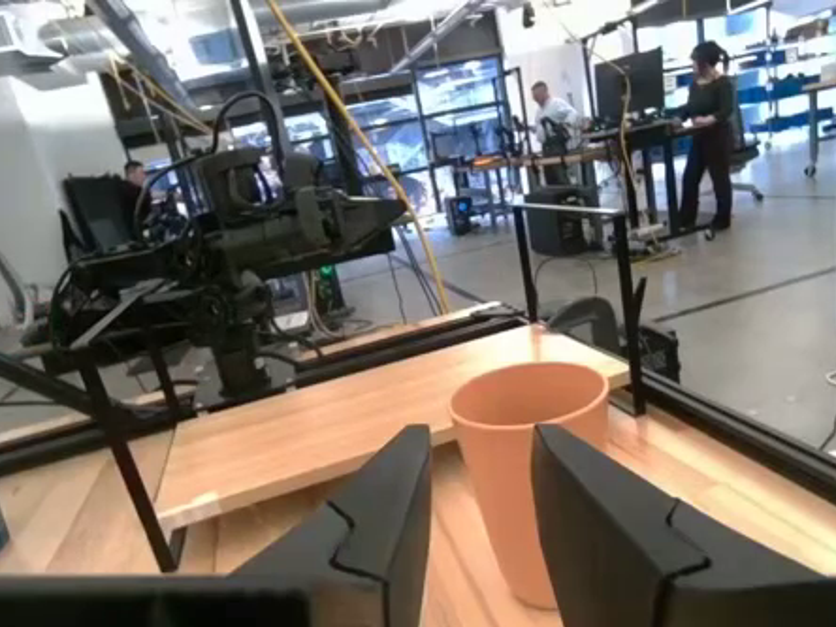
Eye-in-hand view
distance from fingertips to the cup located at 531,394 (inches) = 10
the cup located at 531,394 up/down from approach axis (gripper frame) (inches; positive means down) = 4
